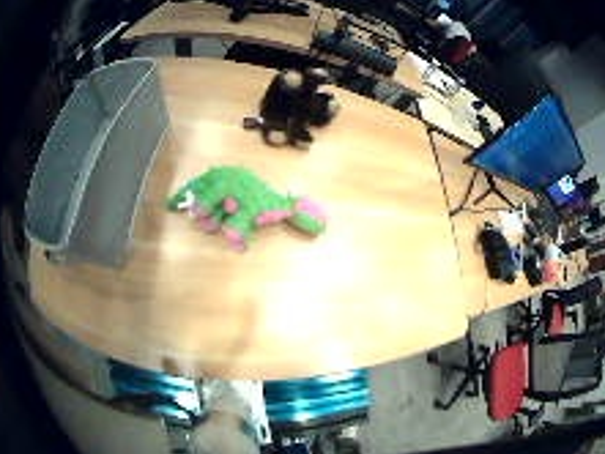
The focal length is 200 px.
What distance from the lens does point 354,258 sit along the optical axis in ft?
1.366

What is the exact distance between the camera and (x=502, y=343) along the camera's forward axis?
1210 millimetres

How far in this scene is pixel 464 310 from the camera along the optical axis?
42.1cm

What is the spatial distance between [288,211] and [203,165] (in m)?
0.211

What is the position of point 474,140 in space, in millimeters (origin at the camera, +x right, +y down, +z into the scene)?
(904, -473, 783)

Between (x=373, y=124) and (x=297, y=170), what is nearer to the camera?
(x=297, y=170)

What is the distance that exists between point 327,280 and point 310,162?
0.855 feet

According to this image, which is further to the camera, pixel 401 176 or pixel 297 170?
pixel 401 176

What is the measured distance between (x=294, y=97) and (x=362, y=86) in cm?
85.2

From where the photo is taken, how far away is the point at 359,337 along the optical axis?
1.198 feet

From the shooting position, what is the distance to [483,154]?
1.523 feet

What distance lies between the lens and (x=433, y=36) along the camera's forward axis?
1691 millimetres

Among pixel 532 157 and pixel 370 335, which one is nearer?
pixel 370 335

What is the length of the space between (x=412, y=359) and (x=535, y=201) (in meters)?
1.463

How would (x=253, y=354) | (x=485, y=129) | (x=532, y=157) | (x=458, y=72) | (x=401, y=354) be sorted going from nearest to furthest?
1. (x=253, y=354)
2. (x=401, y=354)
3. (x=532, y=157)
4. (x=485, y=129)
5. (x=458, y=72)

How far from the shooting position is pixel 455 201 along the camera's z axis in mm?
599

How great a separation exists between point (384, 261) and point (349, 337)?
0.178 metres

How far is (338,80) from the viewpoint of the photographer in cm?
129.3

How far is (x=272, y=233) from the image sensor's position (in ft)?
1.314

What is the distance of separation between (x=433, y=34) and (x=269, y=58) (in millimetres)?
2664

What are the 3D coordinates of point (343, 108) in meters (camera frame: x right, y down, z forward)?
(0.104, -0.356, 0.550)

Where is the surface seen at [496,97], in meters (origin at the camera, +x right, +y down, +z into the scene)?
(2.420, -1.751, 1.537)

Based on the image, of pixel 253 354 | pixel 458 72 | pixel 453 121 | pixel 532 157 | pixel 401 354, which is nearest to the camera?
pixel 253 354
